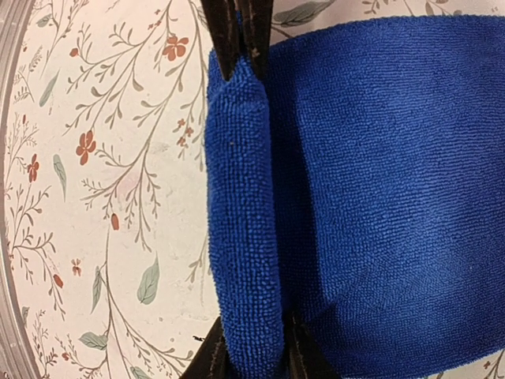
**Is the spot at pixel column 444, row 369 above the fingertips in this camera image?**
no

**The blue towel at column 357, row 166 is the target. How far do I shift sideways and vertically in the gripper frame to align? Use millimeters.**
right 33 mm and up 58 mm

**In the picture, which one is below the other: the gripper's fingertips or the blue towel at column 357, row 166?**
the gripper's fingertips

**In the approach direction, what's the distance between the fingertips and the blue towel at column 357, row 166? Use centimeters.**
about 1.7 cm

